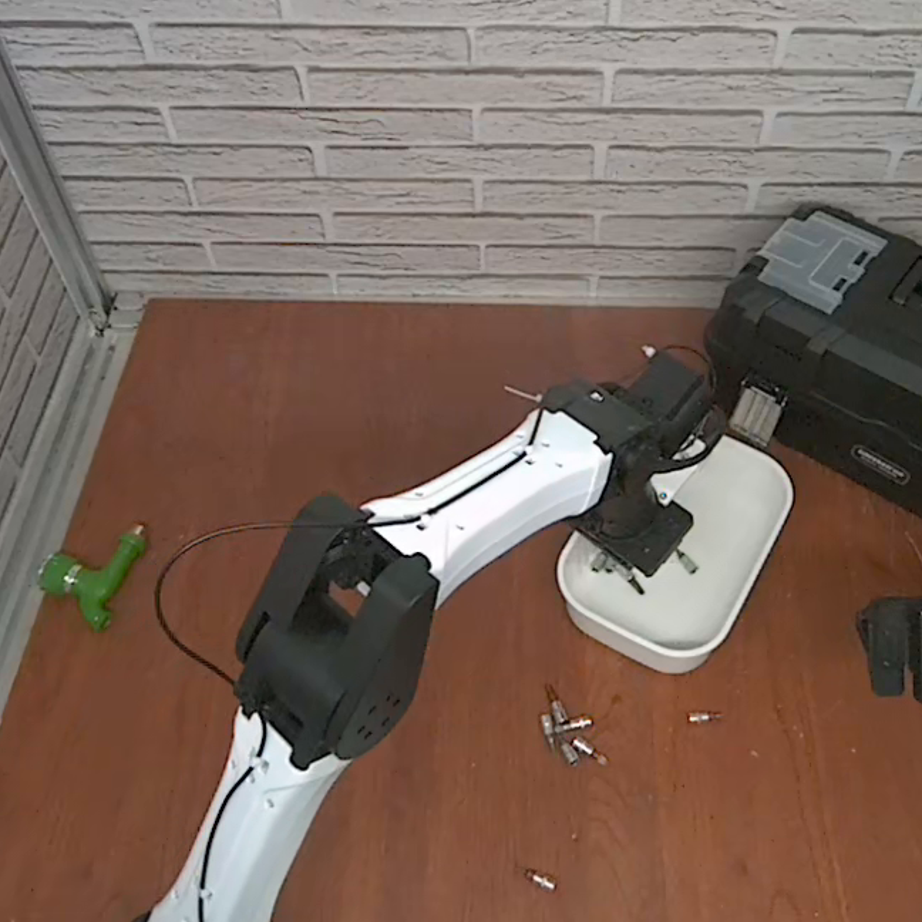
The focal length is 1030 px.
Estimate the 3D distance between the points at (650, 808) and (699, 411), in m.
0.34
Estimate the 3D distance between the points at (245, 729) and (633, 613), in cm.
46.1
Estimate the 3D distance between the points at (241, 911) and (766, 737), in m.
0.47
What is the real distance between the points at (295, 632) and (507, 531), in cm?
13.9
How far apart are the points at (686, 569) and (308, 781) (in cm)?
49.8
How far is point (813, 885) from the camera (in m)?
0.83
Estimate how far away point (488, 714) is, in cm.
90.6
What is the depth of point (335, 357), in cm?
117.5
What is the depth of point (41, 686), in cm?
93.5
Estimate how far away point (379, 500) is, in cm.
59.7
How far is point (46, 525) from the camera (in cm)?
105.7
